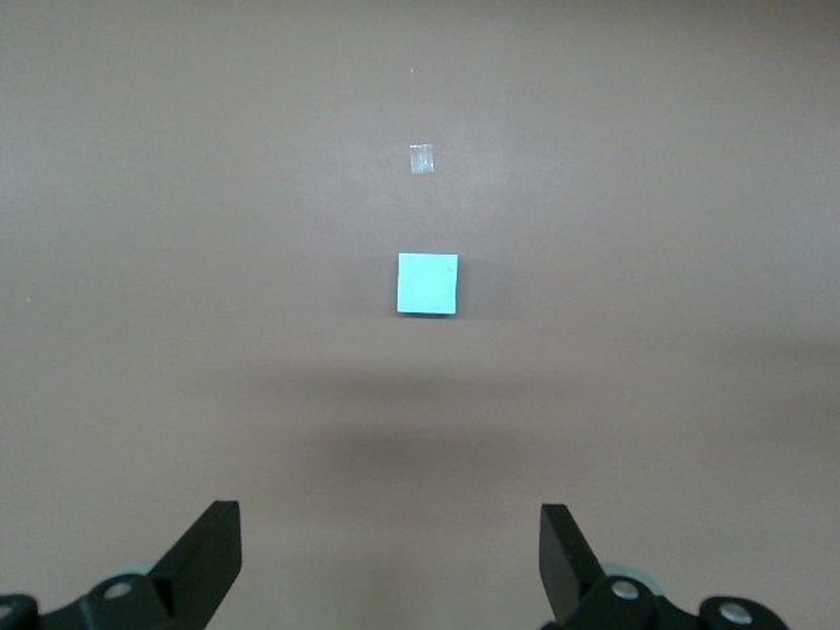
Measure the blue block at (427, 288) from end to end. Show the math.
Real span: about 6.0 cm
Edges: (427, 253), (427, 313)
Span in the image = 313 - 253 = 60 px
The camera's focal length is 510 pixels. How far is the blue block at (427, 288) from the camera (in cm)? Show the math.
Depth = focal length * real span / span in the image = 510 * 6.0 / 60 = 51.0 cm
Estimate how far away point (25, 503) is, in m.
0.597
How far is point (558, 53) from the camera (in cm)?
52.5
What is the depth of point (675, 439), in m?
0.579
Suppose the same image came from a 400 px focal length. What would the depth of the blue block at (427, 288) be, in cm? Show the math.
Depth = focal length * real span / span in the image = 400 * 6.0 / 60 = 40.0 cm
